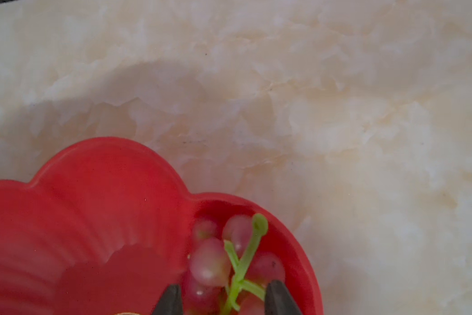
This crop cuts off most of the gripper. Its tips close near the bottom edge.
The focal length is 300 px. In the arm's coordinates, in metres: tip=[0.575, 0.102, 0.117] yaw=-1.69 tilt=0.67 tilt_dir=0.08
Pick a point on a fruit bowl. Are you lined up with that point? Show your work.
Fruit bowl: pixel (47, 263)
Spot straight below the gripper: (231, 272)
Offset right in the picture ≈ -0.125 m
Offset up in the picture ≈ -0.013 m, ignoring height (the point only appears above the landing spot because of the viewpoint)
Picture right, in the arm's axes = (cos(yaw), sin(yaw)) = (cos(-1.69), sin(-1.69)) = (-0.119, -0.993)
Picture up, in the arm's axes = (-sin(yaw), cos(yaw)) = (0.993, -0.119)
Move = offset right · picture right + offset up · picture up = -0.125 · (-0.119, -0.993) + (-0.013) · (0.993, -0.119) = (0.002, 0.126) m
New position = tip + move = (0.575, 0.102) + (0.002, 0.126) = (0.577, 0.228) m
Distance to move = √(0.002² + 0.126²) = 0.126 m
Lined up (within 0.02 m)? 0.126 ≥ 0.02, so no
